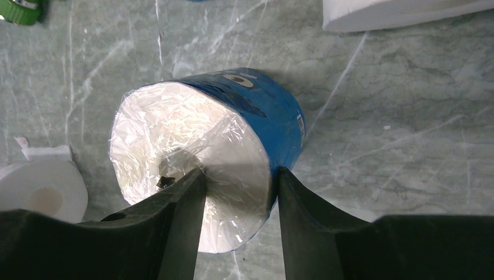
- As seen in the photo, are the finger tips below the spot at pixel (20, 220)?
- No.
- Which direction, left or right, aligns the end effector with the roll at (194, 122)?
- Left.
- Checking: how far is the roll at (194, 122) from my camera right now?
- 13.2 cm.
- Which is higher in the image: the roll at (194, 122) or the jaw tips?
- The roll at (194, 122).
